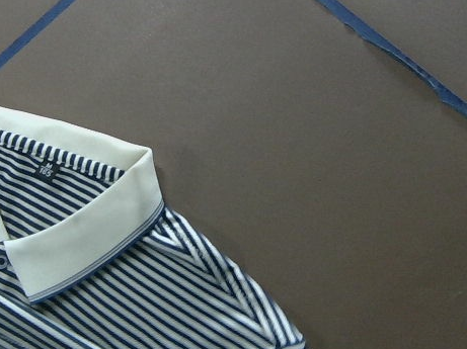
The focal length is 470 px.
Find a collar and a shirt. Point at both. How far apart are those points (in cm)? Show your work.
Collar: at (50, 259), depth ~ 30.2 cm
Shirt: at (18, 244), depth ~ 30.6 cm
Offset in the image plane ~ 2.3 cm
Depth offset = 30.6 - 30.2 = 0.4 cm
Distance = sqrt(offset in the image plane**2 + depth offset**2) = sqrt(2.3**2 + 0.4**2) = 2.3 cm
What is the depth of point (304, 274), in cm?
29.4
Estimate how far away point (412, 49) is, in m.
0.318
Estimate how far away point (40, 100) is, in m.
0.364
